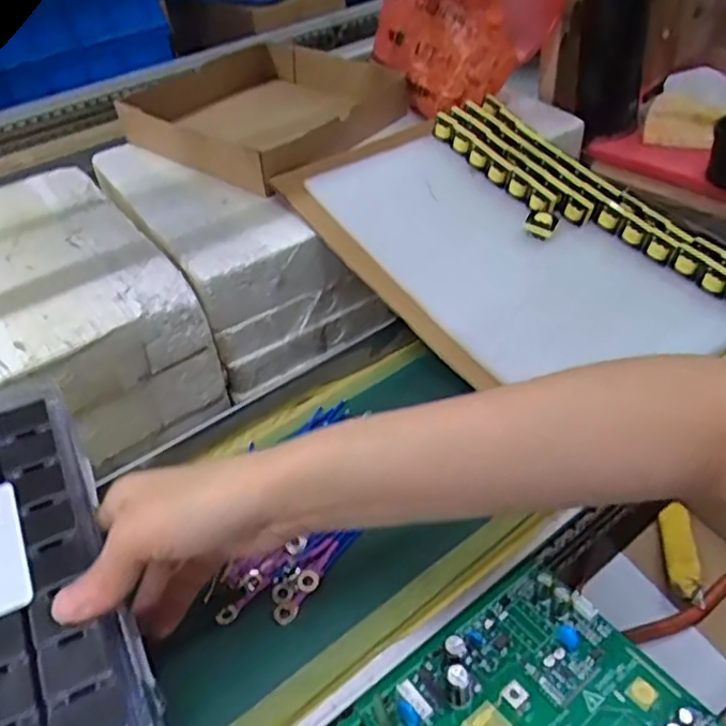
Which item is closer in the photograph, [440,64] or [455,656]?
[455,656]

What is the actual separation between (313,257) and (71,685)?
39.5 centimetres

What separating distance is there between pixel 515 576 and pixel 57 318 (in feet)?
1.195

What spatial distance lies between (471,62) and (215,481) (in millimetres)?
550

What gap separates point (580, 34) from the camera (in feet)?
2.168

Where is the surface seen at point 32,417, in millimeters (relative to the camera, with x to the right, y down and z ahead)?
(-188, 31, 375)

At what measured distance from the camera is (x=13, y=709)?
0.274 meters

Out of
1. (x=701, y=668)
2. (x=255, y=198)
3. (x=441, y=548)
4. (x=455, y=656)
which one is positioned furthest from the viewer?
(x=255, y=198)

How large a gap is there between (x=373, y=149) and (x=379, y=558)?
0.363 meters

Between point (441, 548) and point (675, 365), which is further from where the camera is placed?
point (441, 548)

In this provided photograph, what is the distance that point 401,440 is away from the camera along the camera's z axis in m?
0.292

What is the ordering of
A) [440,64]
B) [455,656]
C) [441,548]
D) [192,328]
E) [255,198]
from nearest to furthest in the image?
[455,656] < [441,548] < [192,328] < [255,198] < [440,64]

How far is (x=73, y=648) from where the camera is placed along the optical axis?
290mm

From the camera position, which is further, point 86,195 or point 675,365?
point 86,195

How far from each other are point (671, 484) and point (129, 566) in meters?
0.244

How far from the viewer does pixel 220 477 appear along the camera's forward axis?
0.926 ft

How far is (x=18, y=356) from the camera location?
0.459 metres

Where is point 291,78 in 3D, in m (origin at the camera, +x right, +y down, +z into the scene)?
(-0.089, -0.357, 0.827)

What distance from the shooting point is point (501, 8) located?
0.723 meters

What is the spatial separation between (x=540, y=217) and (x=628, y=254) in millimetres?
79

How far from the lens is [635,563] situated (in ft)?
1.601

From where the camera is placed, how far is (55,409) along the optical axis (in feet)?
1.263

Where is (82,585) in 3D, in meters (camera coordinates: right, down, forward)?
(-0.123, 0.097, 0.289)
